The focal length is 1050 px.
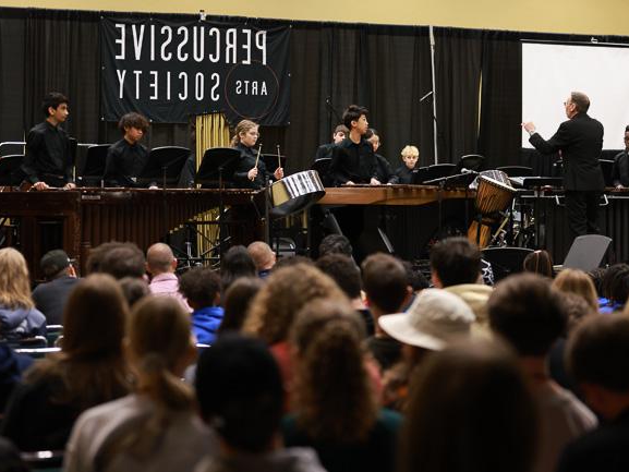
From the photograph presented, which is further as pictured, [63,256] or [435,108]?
[435,108]

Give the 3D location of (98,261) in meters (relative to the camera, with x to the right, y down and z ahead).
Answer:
(-1.21, 0.14, 5.89)

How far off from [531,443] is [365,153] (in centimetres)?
1052

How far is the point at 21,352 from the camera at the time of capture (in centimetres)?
457

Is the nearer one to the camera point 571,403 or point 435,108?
point 571,403

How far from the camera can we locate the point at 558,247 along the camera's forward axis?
12.6m

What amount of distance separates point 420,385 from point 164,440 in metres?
1.01

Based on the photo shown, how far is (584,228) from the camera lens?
11639 mm

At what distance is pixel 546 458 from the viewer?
119 inches

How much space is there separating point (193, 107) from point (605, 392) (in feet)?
41.0

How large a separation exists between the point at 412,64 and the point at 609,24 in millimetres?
3844

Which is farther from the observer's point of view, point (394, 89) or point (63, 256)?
point (394, 89)

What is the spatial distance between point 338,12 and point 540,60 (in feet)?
10.5

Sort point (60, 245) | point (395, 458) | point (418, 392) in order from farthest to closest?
1. point (60, 245)
2. point (395, 458)
3. point (418, 392)

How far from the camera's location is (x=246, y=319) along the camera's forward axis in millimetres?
3789

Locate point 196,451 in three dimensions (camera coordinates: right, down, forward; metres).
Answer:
(-0.29, 0.53, 2.60)

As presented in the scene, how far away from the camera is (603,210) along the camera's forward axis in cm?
1286

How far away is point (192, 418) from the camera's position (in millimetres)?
2673

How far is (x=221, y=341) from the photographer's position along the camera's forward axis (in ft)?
7.80

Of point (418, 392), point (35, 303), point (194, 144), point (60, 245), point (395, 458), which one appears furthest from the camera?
point (194, 144)

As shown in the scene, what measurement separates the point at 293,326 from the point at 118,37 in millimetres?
12262

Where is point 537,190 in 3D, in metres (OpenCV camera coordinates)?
(2.60, -0.53, 12.18)

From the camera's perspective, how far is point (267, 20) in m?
15.2
